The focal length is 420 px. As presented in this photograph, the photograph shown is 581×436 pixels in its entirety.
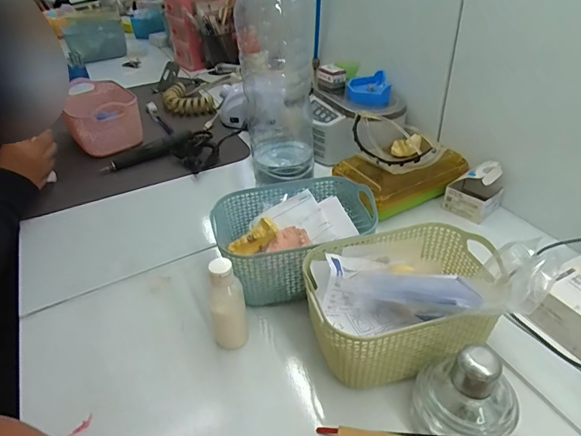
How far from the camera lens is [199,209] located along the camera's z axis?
642 millimetres

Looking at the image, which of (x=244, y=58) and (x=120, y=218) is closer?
(x=244, y=58)

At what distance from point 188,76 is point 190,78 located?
11 millimetres

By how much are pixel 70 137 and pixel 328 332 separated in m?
0.700

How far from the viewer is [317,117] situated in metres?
0.652

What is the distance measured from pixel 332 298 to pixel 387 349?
0.071 m

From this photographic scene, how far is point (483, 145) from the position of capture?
751 mm

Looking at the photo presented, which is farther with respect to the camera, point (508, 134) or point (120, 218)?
point (508, 134)

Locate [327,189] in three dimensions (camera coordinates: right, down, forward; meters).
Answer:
(0.044, -0.035, 0.507)

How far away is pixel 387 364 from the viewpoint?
344mm

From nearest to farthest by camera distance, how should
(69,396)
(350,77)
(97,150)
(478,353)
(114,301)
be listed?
(478,353) < (69,396) < (114,301) < (350,77) < (97,150)

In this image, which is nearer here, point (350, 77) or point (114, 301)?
point (114, 301)

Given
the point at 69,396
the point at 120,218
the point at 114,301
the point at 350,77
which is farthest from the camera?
the point at 350,77

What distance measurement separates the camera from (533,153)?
0.774 meters

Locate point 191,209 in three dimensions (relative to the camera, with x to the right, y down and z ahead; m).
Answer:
(-0.152, -0.012, 0.644)

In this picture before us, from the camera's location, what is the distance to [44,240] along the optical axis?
0.600 meters

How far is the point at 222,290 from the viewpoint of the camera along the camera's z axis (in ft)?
1.223

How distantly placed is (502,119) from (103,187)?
0.689 m

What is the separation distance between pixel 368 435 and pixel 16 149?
1.844 feet

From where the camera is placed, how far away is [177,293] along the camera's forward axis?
477mm

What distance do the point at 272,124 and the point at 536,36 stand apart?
0.454m

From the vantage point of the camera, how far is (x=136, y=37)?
1.416 meters

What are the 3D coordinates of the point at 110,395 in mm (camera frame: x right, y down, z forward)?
(-175, 173, 407)
